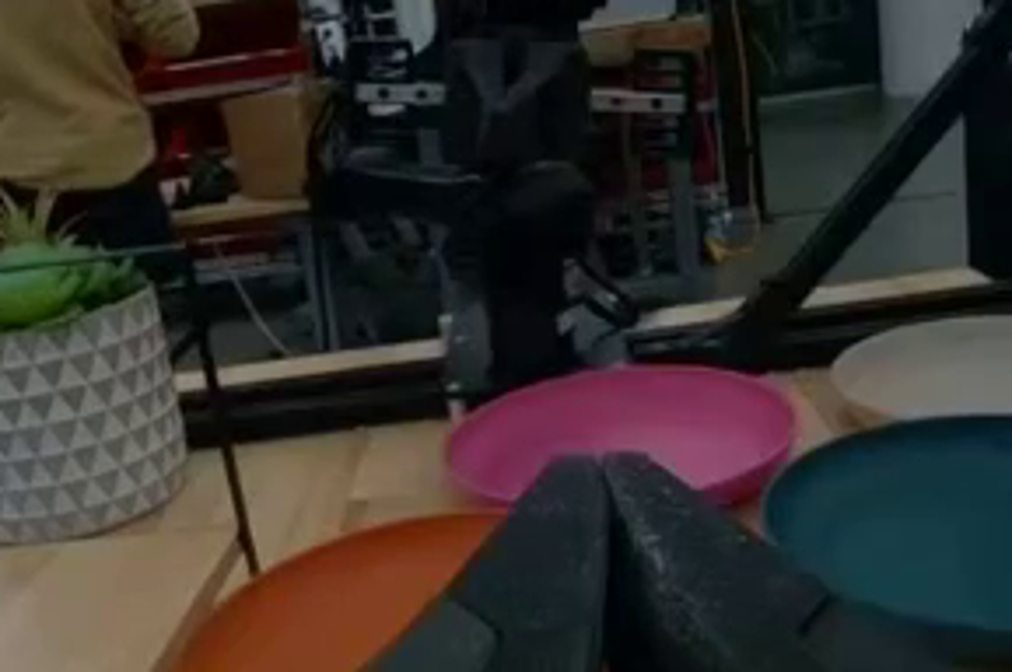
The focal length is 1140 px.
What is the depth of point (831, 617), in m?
0.071
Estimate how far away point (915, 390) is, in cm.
68.8
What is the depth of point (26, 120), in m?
2.070
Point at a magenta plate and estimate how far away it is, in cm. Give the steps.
Pixel: (705, 418)
Edges: (453, 434), (796, 434)
Apparent size = 796 − 453 = 343 px
Actual size ≈ 19.5 cm
Depth = focal length × actual size / apparent size = 1140 × 19.5 / 343 = 64.8 cm
